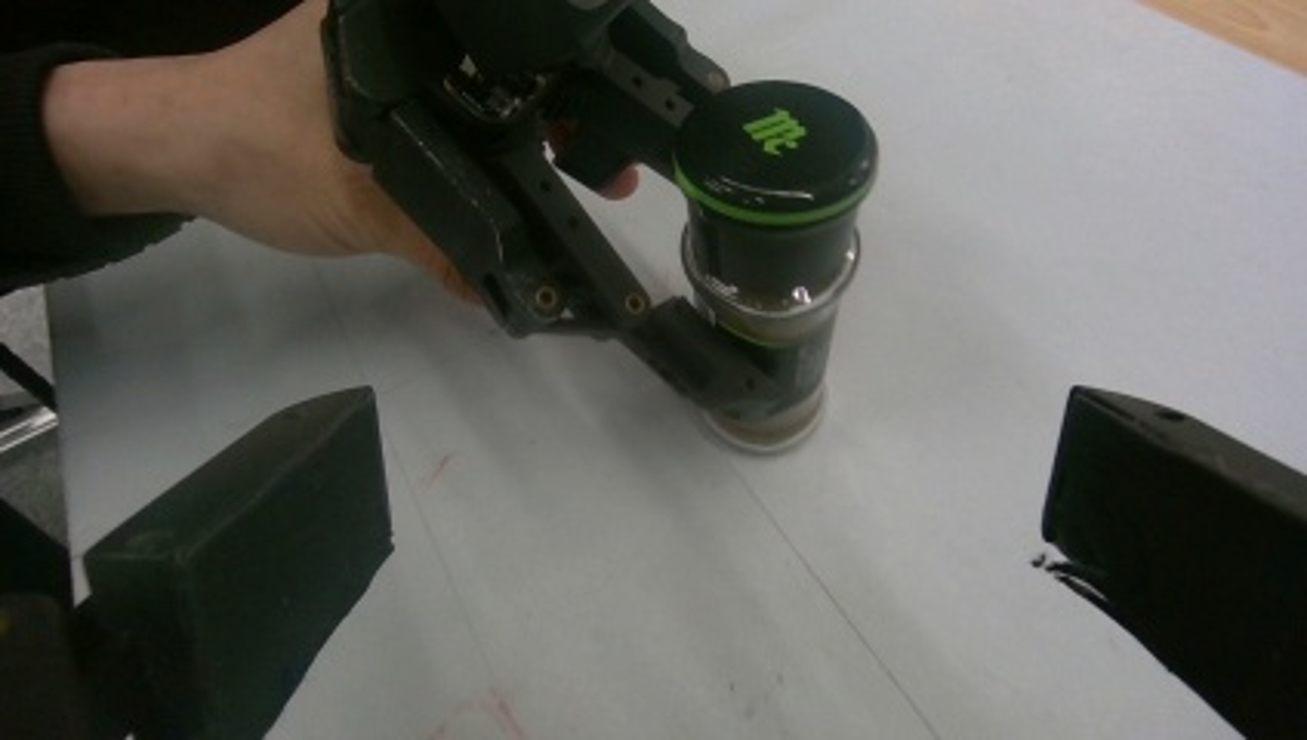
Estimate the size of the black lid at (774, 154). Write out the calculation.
Physical span ≈ 4.0 cm
Endpoints: (676, 154), (876, 154)
Span in the image = 876 − 676 = 200 px
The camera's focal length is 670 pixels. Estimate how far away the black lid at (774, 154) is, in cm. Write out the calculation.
Depth = focal length × physical span / span in the image = 670 × 4.0 / 200 = 13.4 cm
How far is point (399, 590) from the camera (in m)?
0.20
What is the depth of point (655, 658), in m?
0.18
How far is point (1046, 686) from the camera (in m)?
0.17
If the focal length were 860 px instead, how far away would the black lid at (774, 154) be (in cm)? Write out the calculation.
Depth = focal length × physical span / span in the image = 860 × 4.0 / 200 = 17.2 cm
